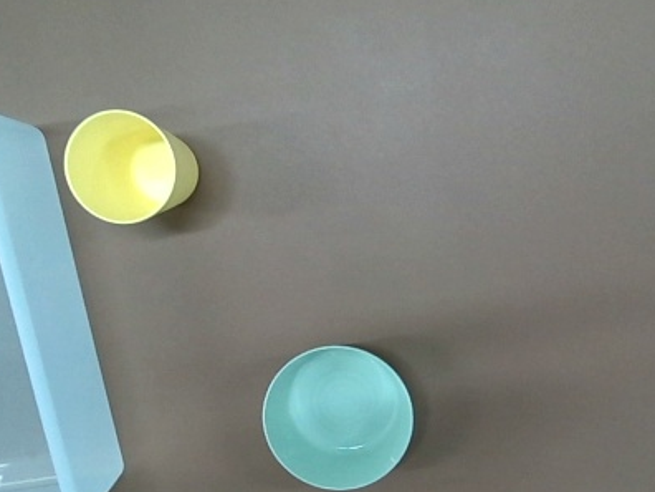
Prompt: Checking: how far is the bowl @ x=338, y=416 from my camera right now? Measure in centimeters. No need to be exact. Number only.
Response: 54

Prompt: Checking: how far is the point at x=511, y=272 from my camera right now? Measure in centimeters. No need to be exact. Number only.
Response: 52

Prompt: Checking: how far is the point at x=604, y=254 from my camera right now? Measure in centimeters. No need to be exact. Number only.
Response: 50

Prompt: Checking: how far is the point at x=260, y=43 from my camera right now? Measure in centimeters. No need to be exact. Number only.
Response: 52

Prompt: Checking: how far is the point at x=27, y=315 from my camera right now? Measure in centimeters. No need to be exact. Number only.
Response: 47

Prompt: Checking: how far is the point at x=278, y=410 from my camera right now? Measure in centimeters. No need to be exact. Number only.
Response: 53

